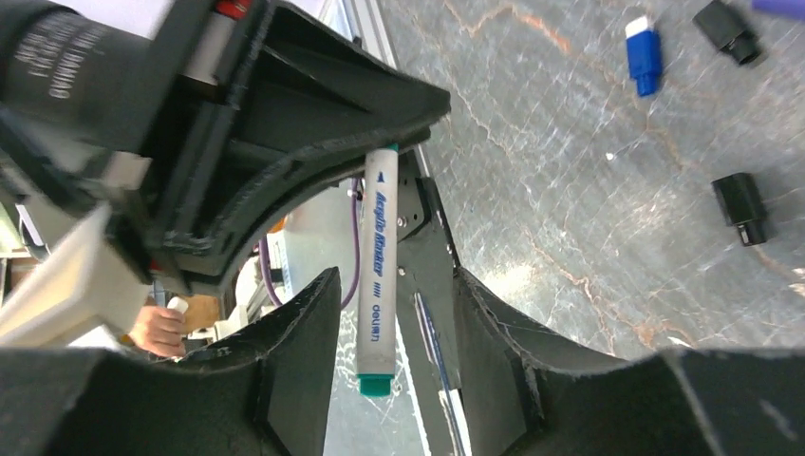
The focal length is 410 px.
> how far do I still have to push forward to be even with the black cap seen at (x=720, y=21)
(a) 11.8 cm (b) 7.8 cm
a
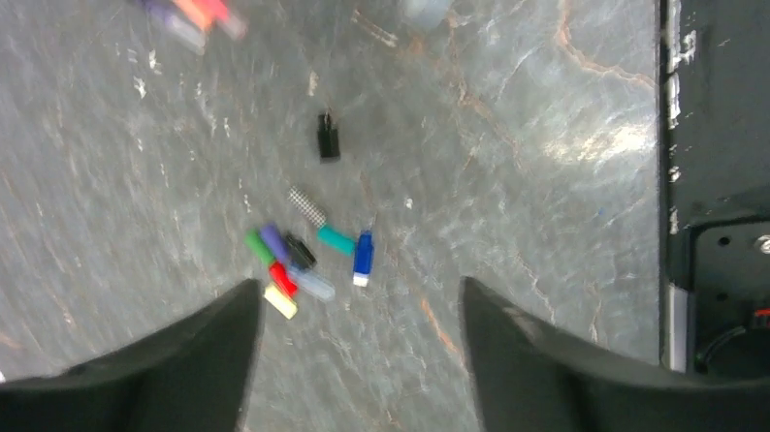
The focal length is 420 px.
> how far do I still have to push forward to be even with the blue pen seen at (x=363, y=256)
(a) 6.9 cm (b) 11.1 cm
b
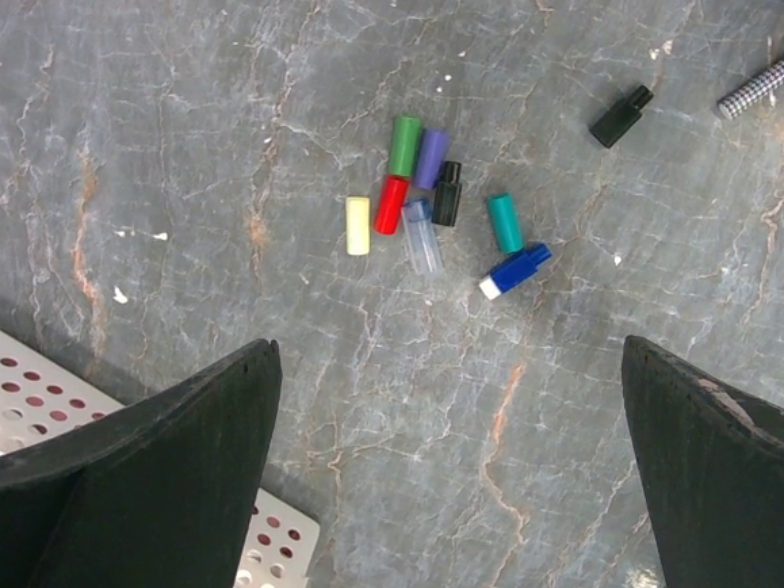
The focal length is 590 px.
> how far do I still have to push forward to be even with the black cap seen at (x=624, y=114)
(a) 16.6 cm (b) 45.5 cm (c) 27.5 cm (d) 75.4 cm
a
